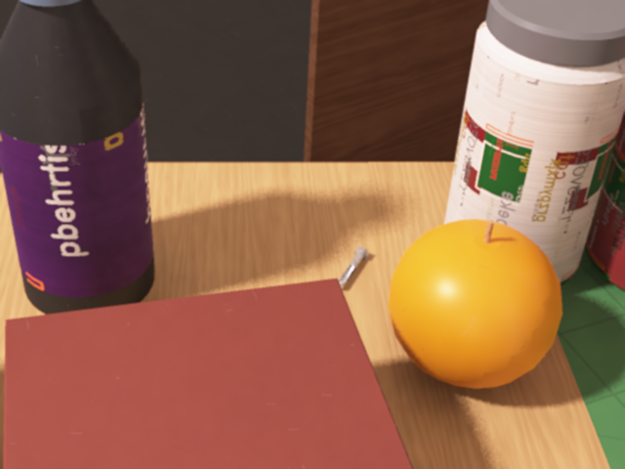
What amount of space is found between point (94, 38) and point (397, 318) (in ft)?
0.538

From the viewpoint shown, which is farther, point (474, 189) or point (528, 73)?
point (474, 189)

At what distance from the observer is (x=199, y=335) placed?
34.0 cm

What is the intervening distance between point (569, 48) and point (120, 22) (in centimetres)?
217.0

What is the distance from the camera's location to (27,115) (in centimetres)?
36.0

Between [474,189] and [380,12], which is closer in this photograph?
[474,189]

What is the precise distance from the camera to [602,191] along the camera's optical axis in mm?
454

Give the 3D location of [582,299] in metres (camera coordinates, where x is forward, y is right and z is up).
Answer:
(0.455, 0.131, -0.031)

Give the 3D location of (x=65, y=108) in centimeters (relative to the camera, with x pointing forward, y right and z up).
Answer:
(35.8, -9.4, 4.8)

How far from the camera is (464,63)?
131.7 centimetres

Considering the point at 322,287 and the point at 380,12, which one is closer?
the point at 322,287

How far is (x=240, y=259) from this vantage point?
46.6cm

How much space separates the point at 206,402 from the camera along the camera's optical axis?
316 mm

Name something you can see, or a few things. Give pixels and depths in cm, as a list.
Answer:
- bolt (354, 265): 45.9 cm

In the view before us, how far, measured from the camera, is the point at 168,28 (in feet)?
7.845

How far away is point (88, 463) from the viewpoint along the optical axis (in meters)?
0.294

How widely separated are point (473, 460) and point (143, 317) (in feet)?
0.469

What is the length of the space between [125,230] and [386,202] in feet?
0.523
